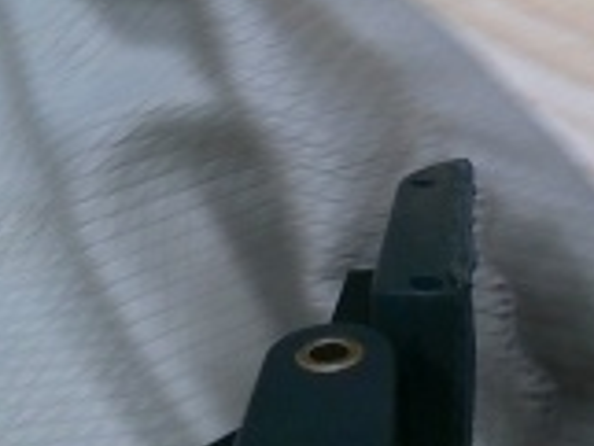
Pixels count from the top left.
Q: Estimate the camera's range to the spot at pixel column 444, row 86.
A: 123 millimetres
Q: I want the one farther from the camera, the spot at pixel column 12, row 175 or the spot at pixel column 116, row 259.
A: the spot at pixel column 12, row 175
Q: Is the spot at pixel column 20, row 178 nearer the camera than the spot at pixel column 175, row 304 is? True or false?
A: false
Q: The spot at pixel column 101, row 392 is how far from the camera?
A: 118 millimetres
Q: depth of the spot at pixel column 101, row 337
A: 124 millimetres
